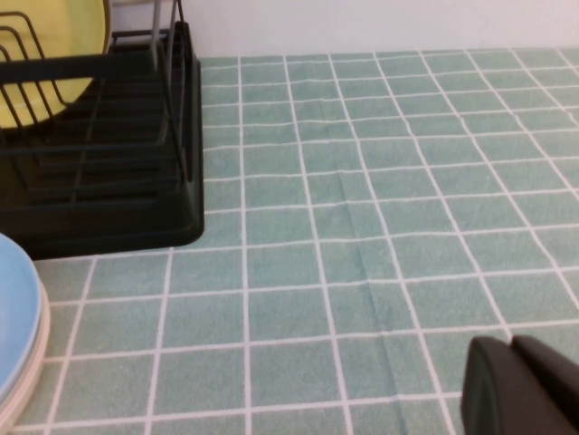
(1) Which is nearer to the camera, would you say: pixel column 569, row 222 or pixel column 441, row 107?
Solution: Pixel column 569, row 222
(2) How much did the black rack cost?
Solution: The photo doesn't show what the black rack cost, so I can't tell.
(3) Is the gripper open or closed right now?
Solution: Can't tell; only its dark tip shows
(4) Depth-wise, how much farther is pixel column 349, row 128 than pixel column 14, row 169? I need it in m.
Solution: About 0.095 metres
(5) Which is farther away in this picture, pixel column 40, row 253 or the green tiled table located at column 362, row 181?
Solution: The green tiled table located at column 362, row 181
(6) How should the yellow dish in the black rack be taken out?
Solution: Grip its rim and lift gently
